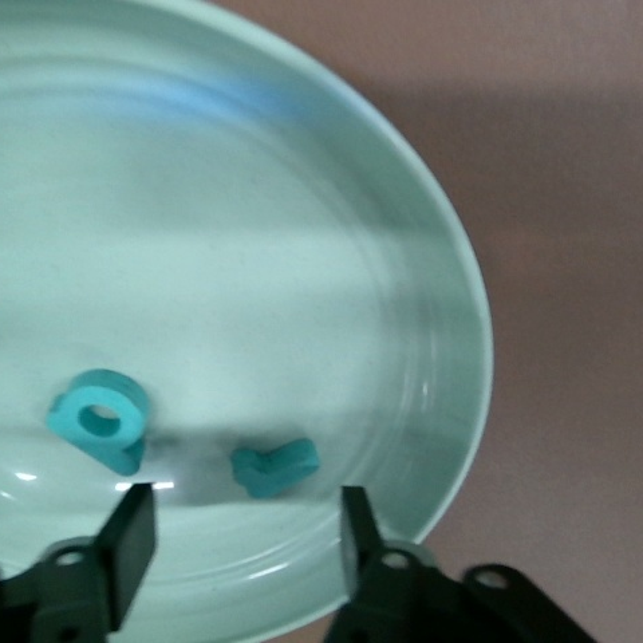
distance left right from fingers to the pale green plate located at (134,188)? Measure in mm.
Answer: It comes to 25 millimetres left.
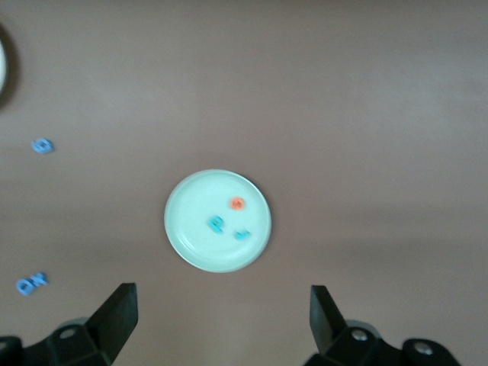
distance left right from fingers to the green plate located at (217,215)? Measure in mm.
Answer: It comes to 40 millimetres left.
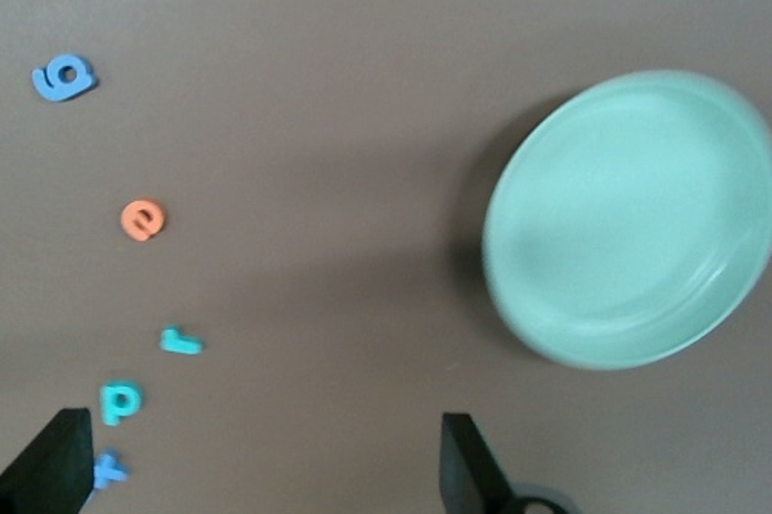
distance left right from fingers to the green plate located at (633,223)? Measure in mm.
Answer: It comes to 235 millimetres right.
